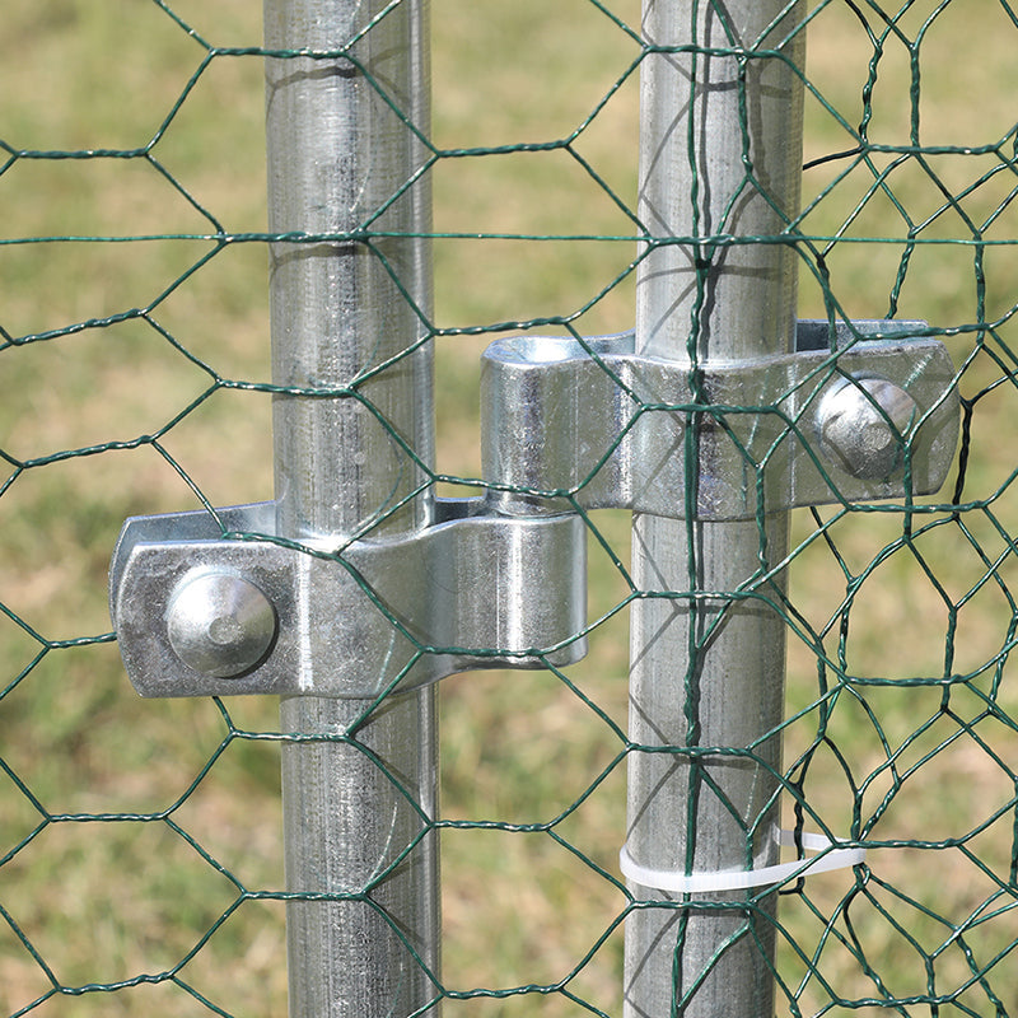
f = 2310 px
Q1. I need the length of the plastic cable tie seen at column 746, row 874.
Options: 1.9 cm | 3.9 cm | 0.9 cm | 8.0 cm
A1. 3.9 cm

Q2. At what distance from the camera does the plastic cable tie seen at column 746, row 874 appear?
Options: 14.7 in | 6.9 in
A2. 14.7 in

